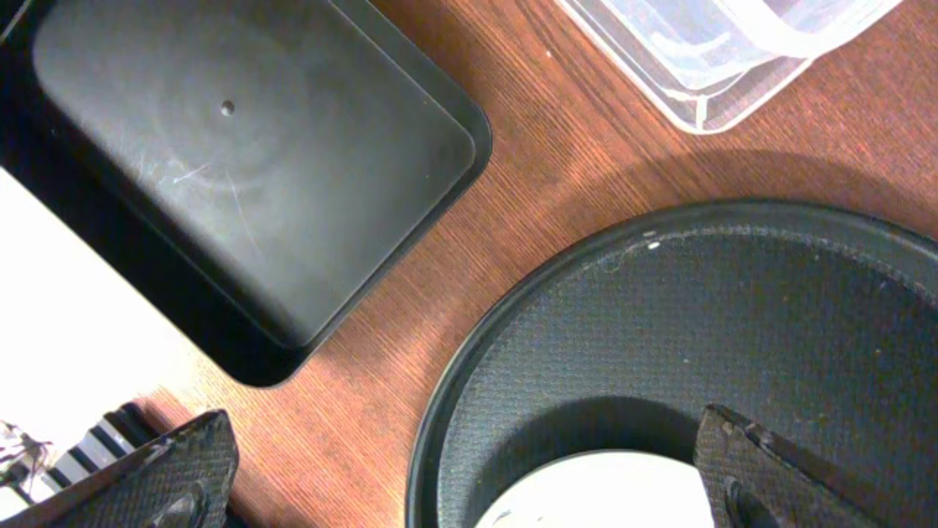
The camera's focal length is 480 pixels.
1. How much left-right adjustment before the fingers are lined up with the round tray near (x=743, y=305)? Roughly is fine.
153 mm right.
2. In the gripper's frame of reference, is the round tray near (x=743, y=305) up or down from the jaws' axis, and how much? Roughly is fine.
64 mm down.
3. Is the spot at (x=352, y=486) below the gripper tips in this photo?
Yes.
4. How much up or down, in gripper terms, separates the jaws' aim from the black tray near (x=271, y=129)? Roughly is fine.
23 mm up.
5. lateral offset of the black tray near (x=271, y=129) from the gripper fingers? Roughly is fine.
113 mm left.
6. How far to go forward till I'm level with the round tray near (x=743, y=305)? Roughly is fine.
157 mm.
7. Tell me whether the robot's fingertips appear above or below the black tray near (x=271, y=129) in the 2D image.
Below.
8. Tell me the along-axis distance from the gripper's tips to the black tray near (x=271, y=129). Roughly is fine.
205 mm.
